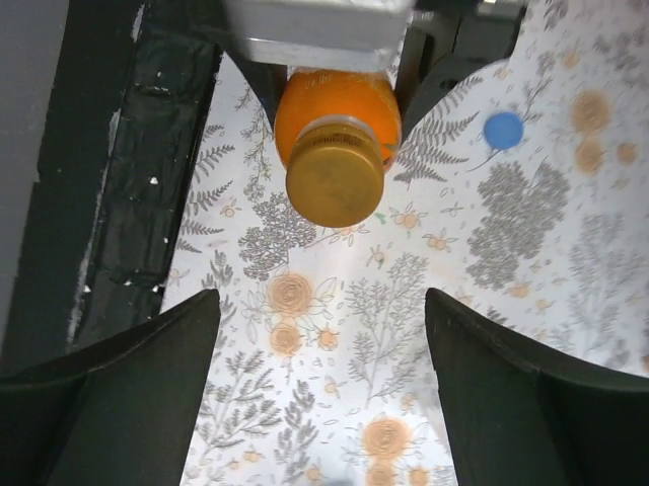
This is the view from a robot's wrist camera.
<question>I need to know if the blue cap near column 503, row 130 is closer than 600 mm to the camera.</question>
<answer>yes</answer>
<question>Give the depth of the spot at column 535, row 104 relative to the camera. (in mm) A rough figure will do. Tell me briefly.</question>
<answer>Somewhere near 363 mm.</answer>
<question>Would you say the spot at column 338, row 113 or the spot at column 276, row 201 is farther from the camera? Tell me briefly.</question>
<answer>The spot at column 276, row 201.</answer>
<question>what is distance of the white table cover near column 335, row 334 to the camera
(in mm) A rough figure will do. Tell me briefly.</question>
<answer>370 mm.</answer>
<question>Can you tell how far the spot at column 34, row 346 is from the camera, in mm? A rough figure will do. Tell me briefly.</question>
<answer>348 mm from the camera.</answer>
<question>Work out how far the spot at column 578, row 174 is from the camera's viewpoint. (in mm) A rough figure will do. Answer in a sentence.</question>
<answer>I'd say 374 mm.</answer>
